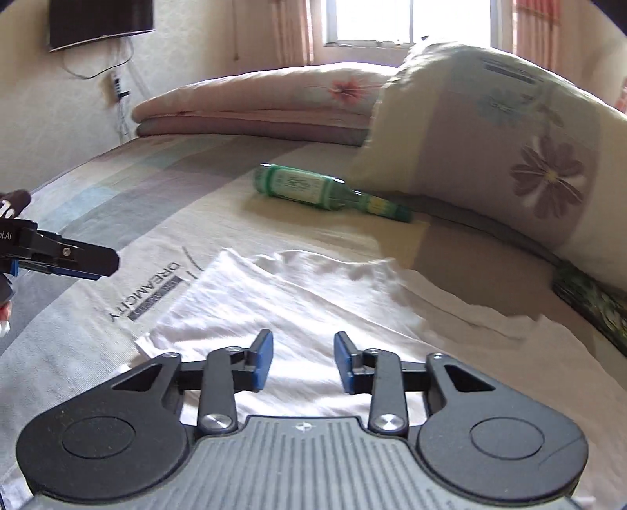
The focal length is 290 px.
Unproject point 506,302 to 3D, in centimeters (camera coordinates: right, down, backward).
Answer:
(21.3, 3.4, -25.1)

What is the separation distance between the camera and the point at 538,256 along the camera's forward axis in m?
0.304

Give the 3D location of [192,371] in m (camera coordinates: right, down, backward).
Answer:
(-0.036, 0.033, -0.087)

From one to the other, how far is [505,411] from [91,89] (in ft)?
6.630

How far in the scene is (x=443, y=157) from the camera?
0.331 m

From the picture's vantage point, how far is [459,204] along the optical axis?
355 millimetres

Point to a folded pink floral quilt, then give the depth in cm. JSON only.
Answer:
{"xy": [267, 106], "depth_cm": 69.2}

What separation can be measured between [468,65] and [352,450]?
1.572 ft

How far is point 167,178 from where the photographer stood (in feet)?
1.840

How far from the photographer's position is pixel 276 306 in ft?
0.869

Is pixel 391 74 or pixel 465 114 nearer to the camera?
pixel 465 114

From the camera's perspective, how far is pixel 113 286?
0.964 feet

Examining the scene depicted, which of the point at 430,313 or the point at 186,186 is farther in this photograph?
the point at 186,186

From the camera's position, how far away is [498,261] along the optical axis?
0.303 metres

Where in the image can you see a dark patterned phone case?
(592, 310)

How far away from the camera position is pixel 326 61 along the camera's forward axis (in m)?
2.012

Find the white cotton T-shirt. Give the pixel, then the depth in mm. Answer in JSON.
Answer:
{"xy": [314, 302], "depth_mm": 268}

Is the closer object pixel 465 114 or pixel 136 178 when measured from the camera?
pixel 465 114

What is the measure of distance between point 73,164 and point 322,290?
70.67 inches

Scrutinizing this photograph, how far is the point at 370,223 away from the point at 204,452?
1.189 ft
